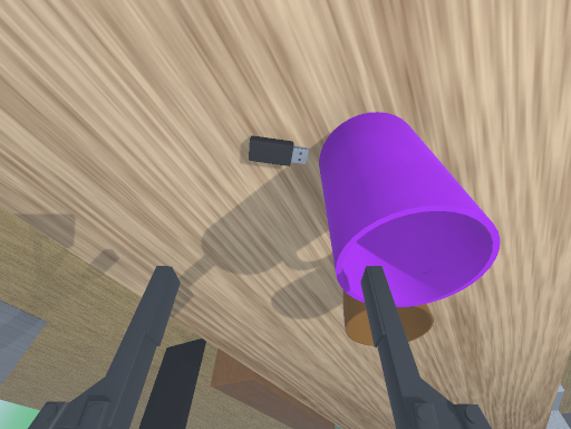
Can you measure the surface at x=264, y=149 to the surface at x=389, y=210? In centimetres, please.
11

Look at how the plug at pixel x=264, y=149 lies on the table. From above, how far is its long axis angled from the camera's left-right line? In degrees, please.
8

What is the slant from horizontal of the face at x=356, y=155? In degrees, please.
90

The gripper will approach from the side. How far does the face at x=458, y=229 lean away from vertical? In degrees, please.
0

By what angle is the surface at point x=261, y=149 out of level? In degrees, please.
0

